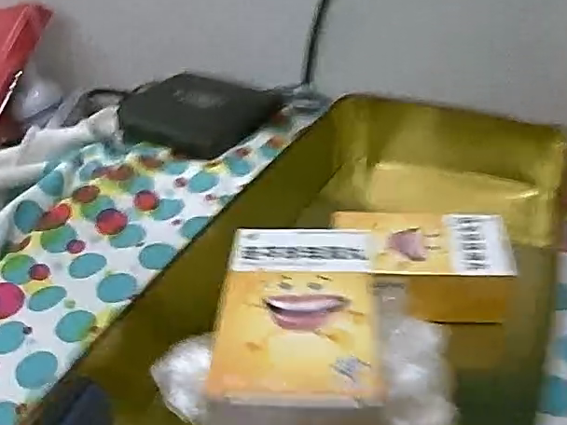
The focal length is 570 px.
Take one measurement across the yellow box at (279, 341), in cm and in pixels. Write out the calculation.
Real size ≈ 5.1 cm
Edge pixels: (214, 341), (376, 341)
Size in the image = 376 − 214 = 162 px
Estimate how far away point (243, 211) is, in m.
0.284
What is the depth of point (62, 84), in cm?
57.2
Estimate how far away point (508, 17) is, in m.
0.416
